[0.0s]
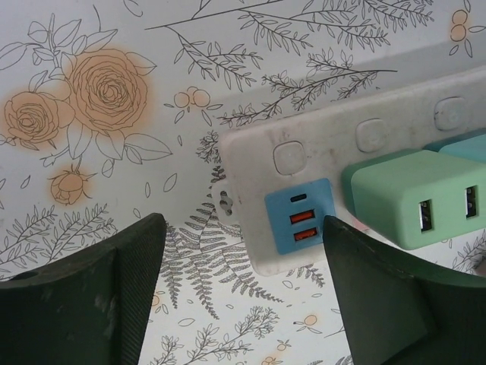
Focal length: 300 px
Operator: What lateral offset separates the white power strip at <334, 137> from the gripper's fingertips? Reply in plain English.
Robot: 4.4 cm right or so.
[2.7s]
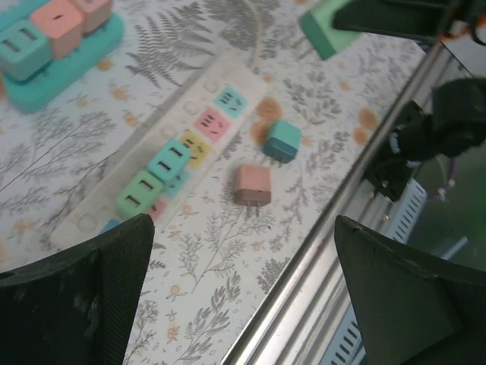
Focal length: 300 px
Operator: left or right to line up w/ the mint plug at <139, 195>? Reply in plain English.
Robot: Left, I think.
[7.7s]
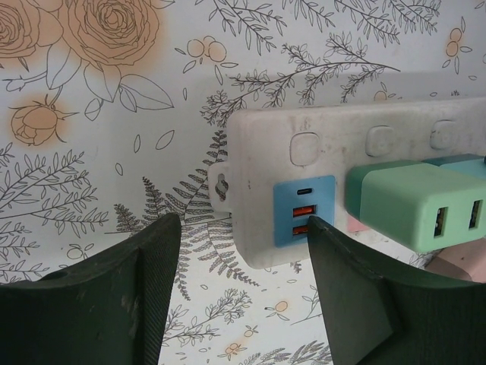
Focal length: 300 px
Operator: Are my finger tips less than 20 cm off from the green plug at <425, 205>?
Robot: Yes
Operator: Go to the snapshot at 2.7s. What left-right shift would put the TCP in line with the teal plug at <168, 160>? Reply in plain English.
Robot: Roughly 6.9 cm left.
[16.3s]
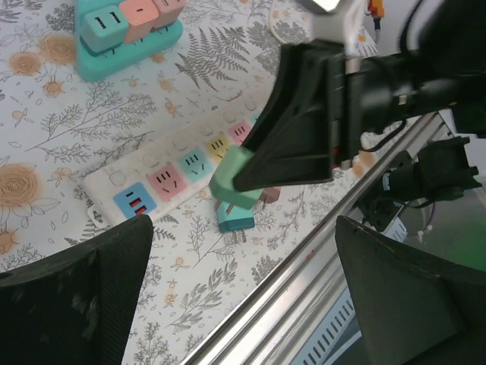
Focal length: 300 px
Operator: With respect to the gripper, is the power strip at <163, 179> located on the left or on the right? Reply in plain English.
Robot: Left for the power strip at <163, 179>.
